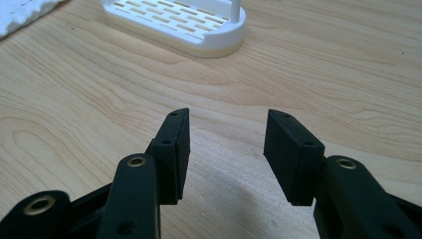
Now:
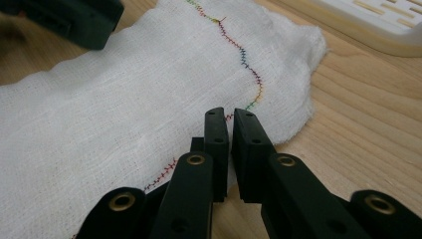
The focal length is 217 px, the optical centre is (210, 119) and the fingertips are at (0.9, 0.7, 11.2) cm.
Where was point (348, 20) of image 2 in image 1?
[170, 38]
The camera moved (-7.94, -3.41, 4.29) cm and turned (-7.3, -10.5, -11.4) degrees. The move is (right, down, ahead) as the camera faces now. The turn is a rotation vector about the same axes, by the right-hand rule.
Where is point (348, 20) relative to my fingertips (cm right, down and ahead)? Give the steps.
In image 1: (170, 38)
Lens distortion: small
Corrected for the turn = (170, 38) rotated by (7.3, 10.5, 11.4) degrees = (229, 3)
Parallax in x = 229 - 348 = -119 px
Pixels from centre = 229 - 210 = 19 px
Depth = (focal length * move right - pixels from centre * move ahead) / parallax = (217 * (-7.94) - 19 * 4.29) / (-119) = (-1722.98 - 81.51) / (-119) = -1804.49 / (-119) = 15.2 cm
Right of the camera = (x - centre x) * depth / focal length = (348 - 210) * 15.2 / 217 = 9.7 cm
Down from the camera = (y - centre y) * depth / focal length = (20 - 119) * 15.2 / 217 = -6.9 cm
Offset = (right, down, depth) - fingertips = (9.7, -6.9, 15.2) - (0.9, 0.7, 11.2) = (8.8, -7.6, 4.0) cm
Would closing now pinch that exact spot? no
